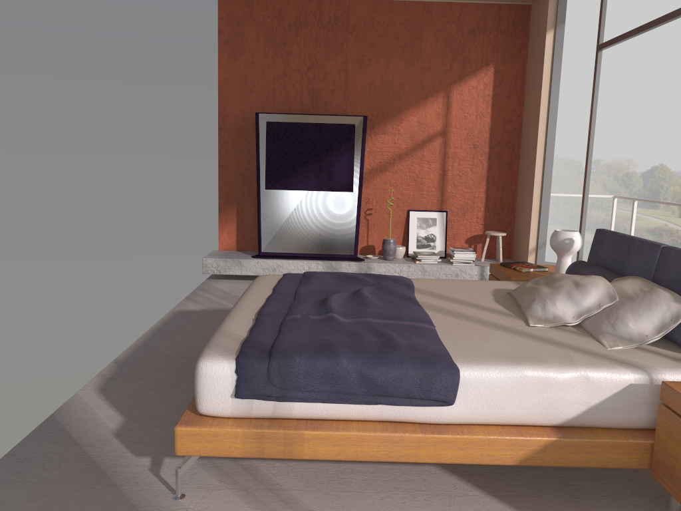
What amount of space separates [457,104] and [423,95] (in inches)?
15.8

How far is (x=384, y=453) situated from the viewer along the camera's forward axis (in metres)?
2.34

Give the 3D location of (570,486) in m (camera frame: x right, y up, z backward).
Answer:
(0.99, -1.00, -2.55)

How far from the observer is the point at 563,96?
883 inches

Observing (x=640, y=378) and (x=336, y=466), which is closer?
(x=640, y=378)

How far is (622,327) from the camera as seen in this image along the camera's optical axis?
2.72 meters

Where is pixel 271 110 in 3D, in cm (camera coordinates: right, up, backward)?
(-79, 166, -674)

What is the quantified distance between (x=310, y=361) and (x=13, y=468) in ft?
4.63

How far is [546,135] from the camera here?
6202 millimetres

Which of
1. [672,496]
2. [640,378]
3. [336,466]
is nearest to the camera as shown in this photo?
[672,496]

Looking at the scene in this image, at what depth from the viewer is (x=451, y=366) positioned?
92.7 inches

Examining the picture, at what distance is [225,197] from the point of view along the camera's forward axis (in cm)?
690

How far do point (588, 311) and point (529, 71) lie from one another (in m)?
4.41

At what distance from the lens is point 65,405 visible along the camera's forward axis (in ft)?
10.5

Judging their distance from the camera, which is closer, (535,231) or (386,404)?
(386,404)

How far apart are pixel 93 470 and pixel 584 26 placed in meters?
23.5

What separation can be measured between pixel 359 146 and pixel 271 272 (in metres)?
1.67

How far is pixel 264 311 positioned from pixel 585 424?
1555mm

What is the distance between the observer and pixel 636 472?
269 cm

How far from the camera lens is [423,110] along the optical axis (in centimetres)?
674

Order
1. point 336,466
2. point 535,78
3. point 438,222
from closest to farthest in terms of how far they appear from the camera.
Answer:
1. point 336,466
2. point 535,78
3. point 438,222

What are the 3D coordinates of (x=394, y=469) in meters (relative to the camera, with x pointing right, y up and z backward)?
(0.24, -0.96, -2.65)
